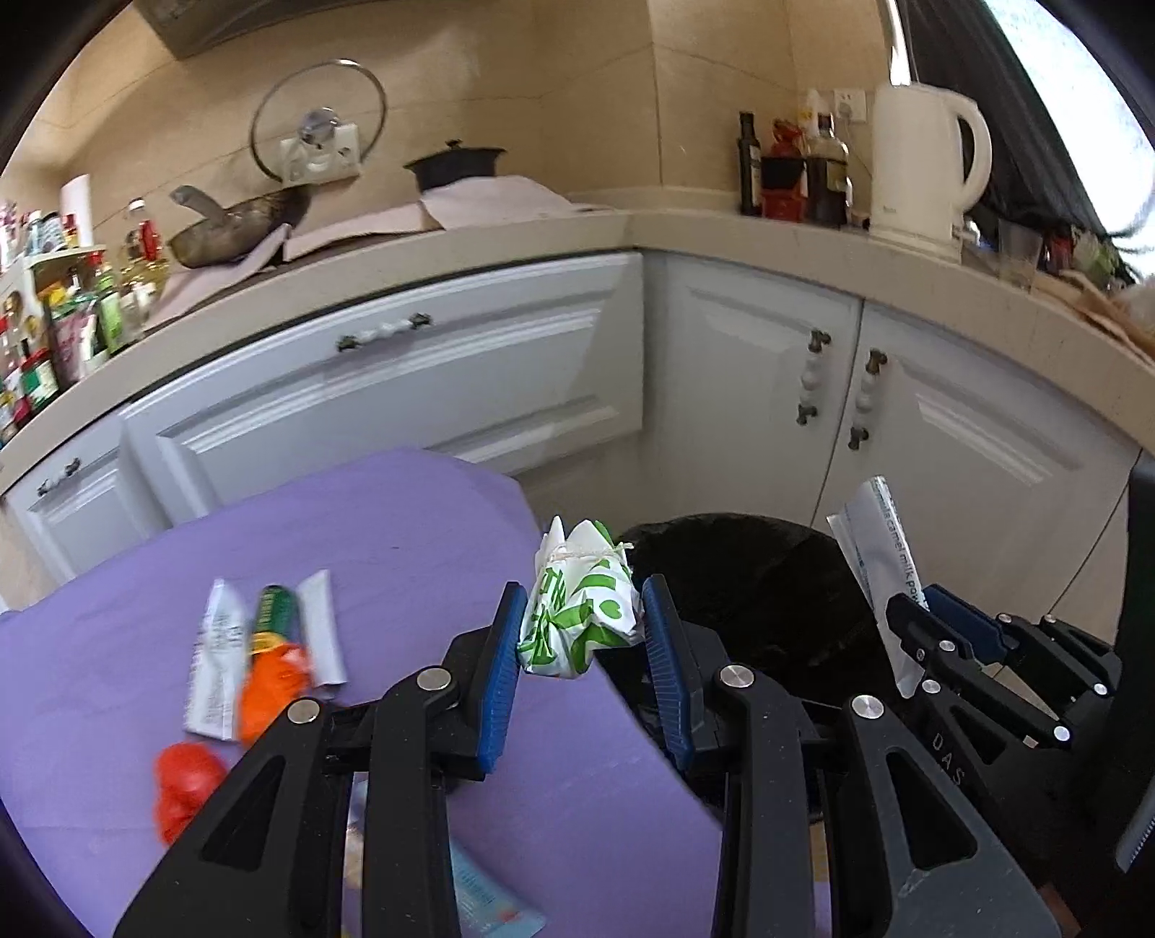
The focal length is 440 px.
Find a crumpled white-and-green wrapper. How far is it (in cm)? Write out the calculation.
Position in the image: (582, 614)
Edges: (531, 590), (639, 614)
Size in pixels = √((639 - 531)² + (614 - 590)²) = 111 px
Real size ≈ 2.9 cm
Depth = focal length · real size / size in pixels = 440 · 2.9 / 111 = 11.5 cm
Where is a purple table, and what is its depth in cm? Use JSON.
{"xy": [405, 549], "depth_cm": 26.5}
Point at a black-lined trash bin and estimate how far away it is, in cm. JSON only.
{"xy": [759, 578], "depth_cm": 39.1}
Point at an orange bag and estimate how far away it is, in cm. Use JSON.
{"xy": [271, 686], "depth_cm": 14.4}
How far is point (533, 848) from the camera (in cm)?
12.3
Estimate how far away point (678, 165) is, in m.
0.657
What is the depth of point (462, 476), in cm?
34.4
